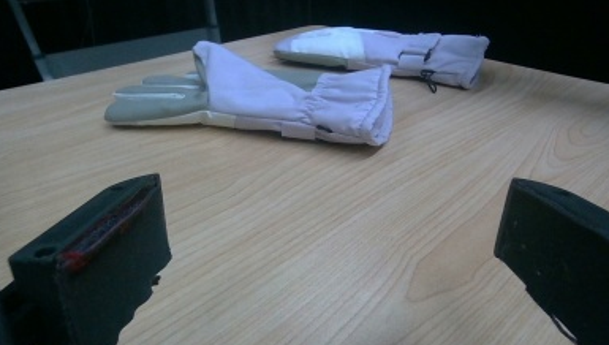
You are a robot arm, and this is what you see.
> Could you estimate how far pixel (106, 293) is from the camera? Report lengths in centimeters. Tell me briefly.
Estimated at 6.3 centimetres.
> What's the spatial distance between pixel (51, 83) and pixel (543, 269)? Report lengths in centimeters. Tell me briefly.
Around 50.8 centimetres, point to point.
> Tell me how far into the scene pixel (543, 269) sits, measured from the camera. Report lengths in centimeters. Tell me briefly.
Pixel (543, 269) sits about 7.6 centimetres away.
